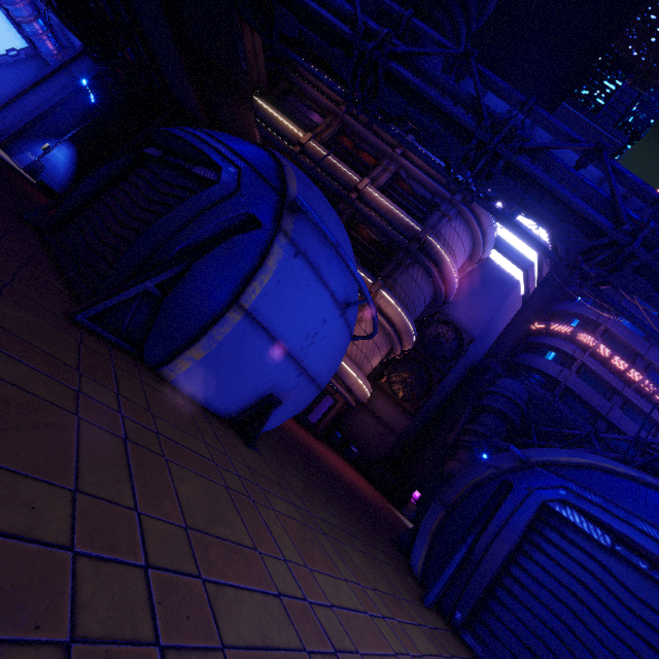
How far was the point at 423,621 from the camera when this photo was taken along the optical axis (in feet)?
17.3

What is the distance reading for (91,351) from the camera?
4035 mm

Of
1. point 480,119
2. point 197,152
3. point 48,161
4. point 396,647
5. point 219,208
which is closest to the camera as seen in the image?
point 396,647

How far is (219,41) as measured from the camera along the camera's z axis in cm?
1444

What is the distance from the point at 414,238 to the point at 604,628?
60.2 feet

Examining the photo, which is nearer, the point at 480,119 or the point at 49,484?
the point at 49,484

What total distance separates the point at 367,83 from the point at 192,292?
11.3 m

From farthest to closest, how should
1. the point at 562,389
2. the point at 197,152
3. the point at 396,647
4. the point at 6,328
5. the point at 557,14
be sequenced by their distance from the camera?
the point at 557,14 → the point at 562,389 → the point at 197,152 → the point at 396,647 → the point at 6,328

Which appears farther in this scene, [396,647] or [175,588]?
[396,647]

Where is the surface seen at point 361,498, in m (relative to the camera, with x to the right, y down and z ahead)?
(1.22, 6.35, 12.34)

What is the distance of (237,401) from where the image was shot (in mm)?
6094

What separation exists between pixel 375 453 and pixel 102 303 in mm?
24740

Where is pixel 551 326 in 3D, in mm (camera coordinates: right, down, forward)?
(22644, -263, 33625)

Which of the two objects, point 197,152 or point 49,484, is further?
point 197,152

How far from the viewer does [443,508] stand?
819 centimetres

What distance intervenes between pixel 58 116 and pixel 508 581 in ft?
103

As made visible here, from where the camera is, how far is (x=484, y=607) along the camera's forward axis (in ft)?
20.6

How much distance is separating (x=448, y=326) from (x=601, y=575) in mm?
22926

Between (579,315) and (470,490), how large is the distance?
3444cm

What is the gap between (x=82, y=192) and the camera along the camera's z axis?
7.58 meters

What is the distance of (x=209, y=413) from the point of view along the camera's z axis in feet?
19.2

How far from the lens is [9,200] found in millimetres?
8266

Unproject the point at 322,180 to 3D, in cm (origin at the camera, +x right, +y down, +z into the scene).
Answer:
(-44, -974, 2158)
